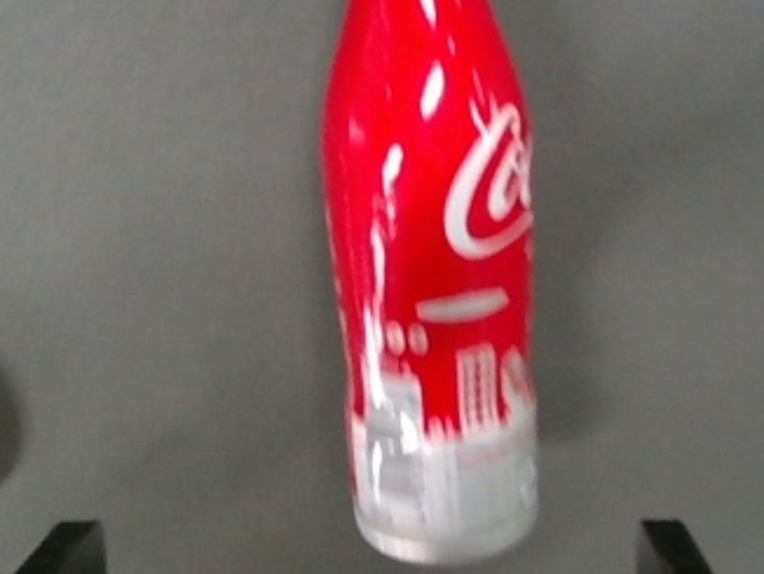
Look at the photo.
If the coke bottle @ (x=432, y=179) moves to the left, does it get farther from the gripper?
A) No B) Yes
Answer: A
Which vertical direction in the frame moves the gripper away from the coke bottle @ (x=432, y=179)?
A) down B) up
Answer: A
